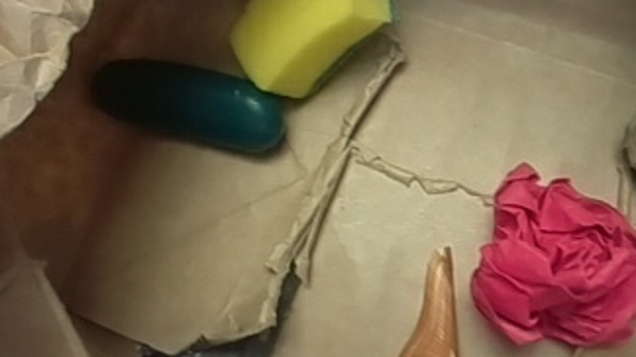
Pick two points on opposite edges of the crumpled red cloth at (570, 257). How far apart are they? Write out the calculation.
Physical size: about 4.8 cm
Endpoints: (548, 337), (587, 198)
Size in pixels = sqrt((587 - 548)^2 + (337 - 198)^2) = 144 px
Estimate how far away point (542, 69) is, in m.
0.244
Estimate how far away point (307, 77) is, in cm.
22.5
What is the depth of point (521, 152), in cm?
24.0
